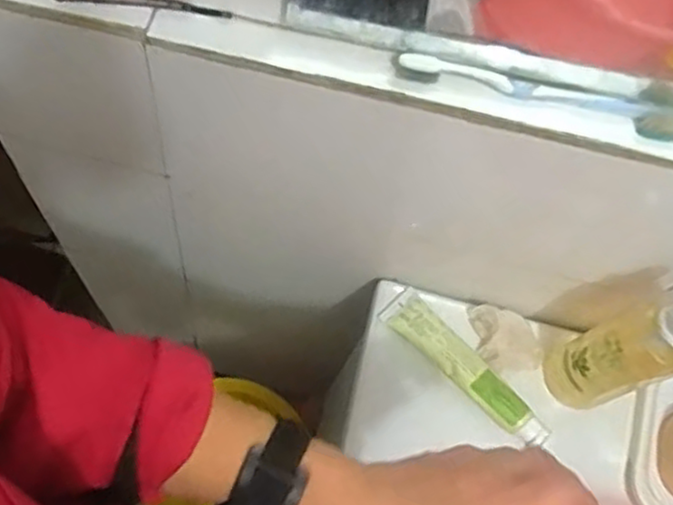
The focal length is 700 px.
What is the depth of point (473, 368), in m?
0.660
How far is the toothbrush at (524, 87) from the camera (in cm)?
44.5
